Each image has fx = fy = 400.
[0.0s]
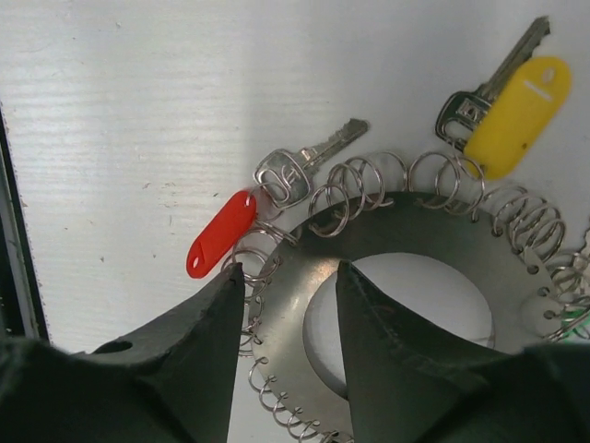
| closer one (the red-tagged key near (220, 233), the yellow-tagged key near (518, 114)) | The yellow-tagged key. |
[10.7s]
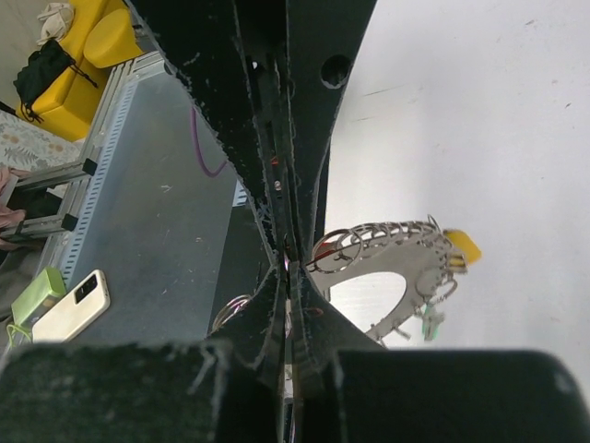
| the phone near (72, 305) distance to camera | 64.7 cm. |
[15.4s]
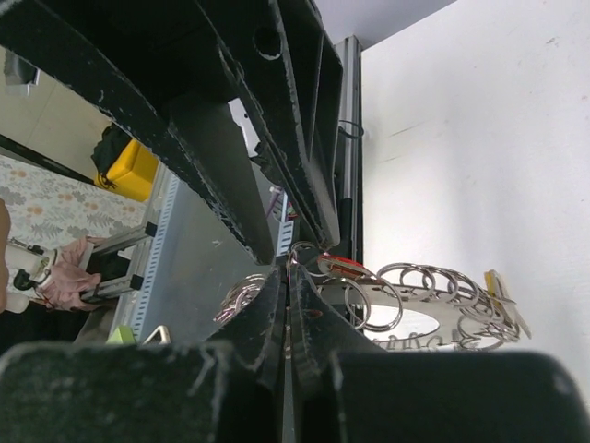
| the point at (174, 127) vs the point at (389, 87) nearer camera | The point at (174, 127). |
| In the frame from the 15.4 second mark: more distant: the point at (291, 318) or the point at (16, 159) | The point at (16, 159). |
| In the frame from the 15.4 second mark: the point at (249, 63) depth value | 11.7 cm. |
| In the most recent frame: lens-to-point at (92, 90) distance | 12.6 cm. |
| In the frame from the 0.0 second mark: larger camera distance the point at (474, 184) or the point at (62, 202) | The point at (62, 202). |
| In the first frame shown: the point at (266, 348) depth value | 20.4 cm. |
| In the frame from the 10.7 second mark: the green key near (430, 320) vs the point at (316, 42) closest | The point at (316, 42). |
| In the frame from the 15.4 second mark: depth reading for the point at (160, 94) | 13.5 cm. |
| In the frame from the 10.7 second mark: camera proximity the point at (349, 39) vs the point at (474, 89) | The point at (349, 39). |
